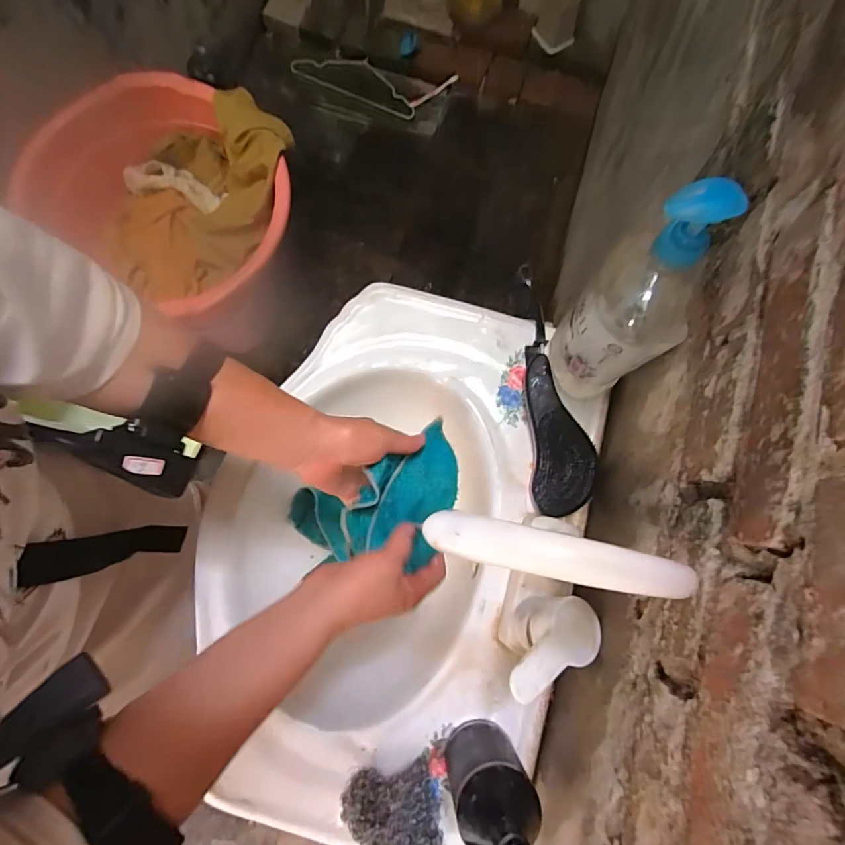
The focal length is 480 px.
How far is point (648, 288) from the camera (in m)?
0.403
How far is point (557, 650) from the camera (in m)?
0.395
